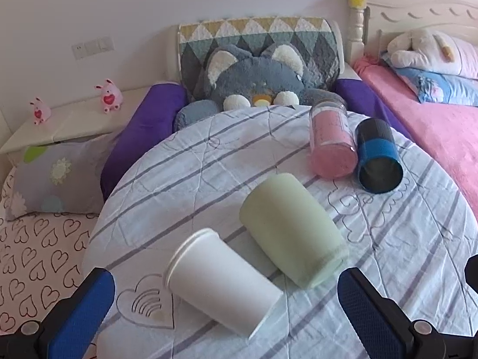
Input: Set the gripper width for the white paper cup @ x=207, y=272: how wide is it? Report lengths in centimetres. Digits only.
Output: 6.0
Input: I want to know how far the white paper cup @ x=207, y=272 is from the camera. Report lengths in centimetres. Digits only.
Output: 21.9
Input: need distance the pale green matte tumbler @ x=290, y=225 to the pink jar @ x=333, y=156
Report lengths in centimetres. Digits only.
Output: 15.0
